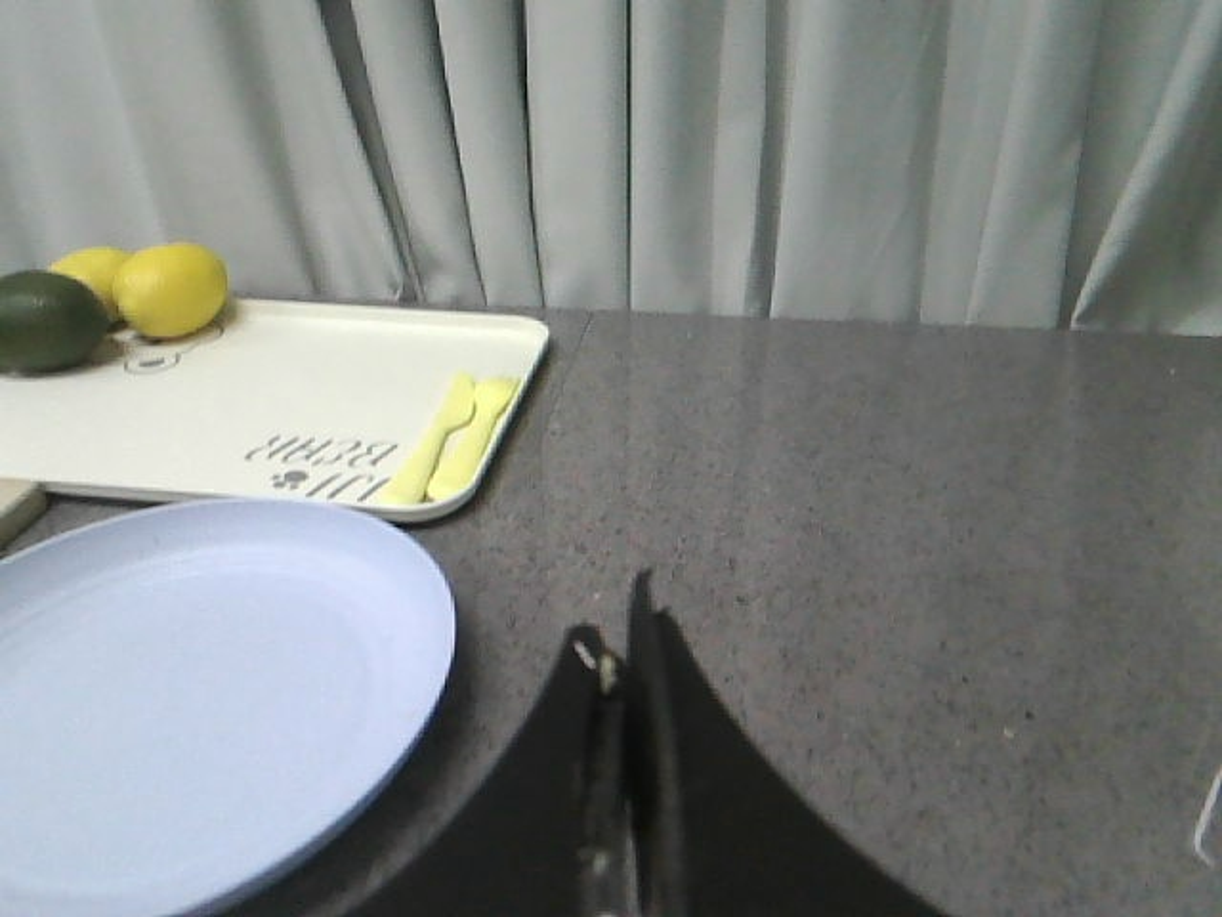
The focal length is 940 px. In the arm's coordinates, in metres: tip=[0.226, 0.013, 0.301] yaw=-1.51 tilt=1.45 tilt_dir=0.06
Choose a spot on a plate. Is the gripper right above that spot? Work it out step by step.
Plate: pixel (226, 667)
Going straight down, the gripper lands: below the picture
Error right in the picture: about -0.172 m
Error up in the picture: about 0.223 m
Picture right, in the arm's axes = (cos(yaw), sin(yaw)) = (cos(-1.51), sin(-1.51)) = (0.061, -0.998)
Picture up, in the arm's axes = (-sin(yaw), cos(yaw)) = (0.998, 0.061)
Move = error right * picture right + error up * picture up = -0.172 * (0.061, -0.998) + 0.223 * (0.998, 0.061) = (0.212, 0.185) m
Target = tip + move = (0.226, 0.013) + (0.212, 0.185) = (0.438, 0.198) m
Length of the move = sqrt(0.212^2 + 0.185^2) = 0.281 m
Lined up (within 0.02 m)? 0.281 >= 0.02, so no
